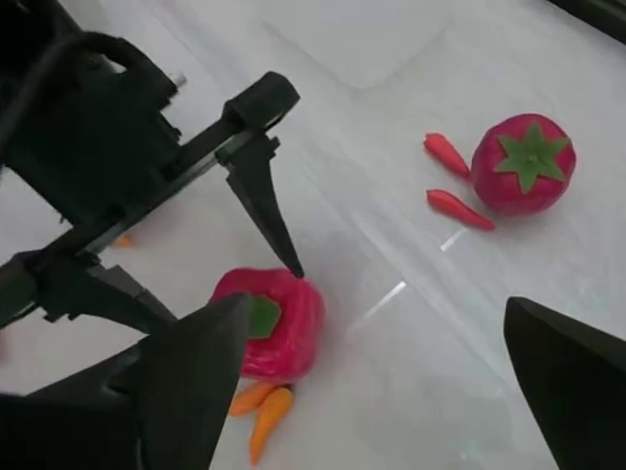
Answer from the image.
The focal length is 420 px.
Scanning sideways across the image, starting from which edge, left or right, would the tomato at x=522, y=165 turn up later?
left
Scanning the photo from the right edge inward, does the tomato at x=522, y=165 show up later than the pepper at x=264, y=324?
no
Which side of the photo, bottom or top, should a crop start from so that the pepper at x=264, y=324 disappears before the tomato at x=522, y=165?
bottom
